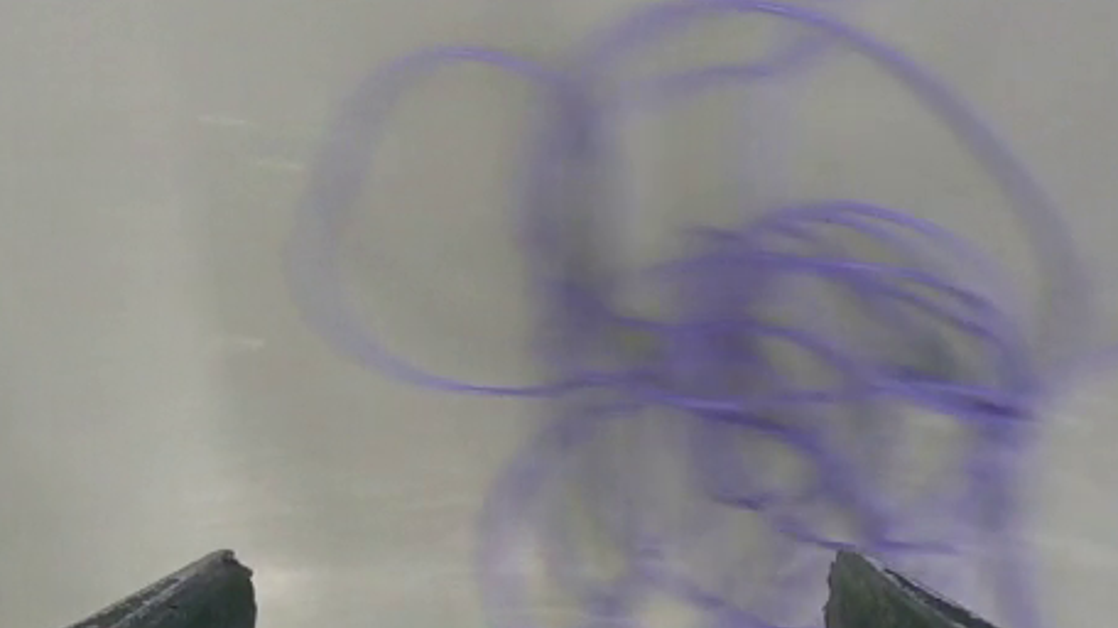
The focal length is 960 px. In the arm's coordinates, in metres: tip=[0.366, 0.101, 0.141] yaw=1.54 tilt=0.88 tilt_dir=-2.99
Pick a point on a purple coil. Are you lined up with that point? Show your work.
Purple coil: pixel (722, 445)
Where the gripper would land if lowered straight down: (638, 508)
Gap right in the image: about 0.022 m
Gap up in the image: about 0.018 m
Image right, in the arm's axes = (cos(yaw), sin(yaw)) = (cos(1.54), sin(1.54)) = (0.031, 1.000)
Image up, in the arm's axes = (-sin(yaw), cos(yaw)) = (-1.000, 0.031)
Move = gap right * image right + gap up * image up = 0.022 * (0.031, 1.000) + 0.018 * (-1.000, 0.031) = (-0.017, 0.023) m
Target = tip + move = (0.366, 0.101) + (-0.017, 0.023) = (0.349, 0.124) m
Length of the move = sqrt((-0.017)^2 + 0.023^2) = 0.029 m
Lined up (within 0.02 m)? 0.029 >= 0.02, so no
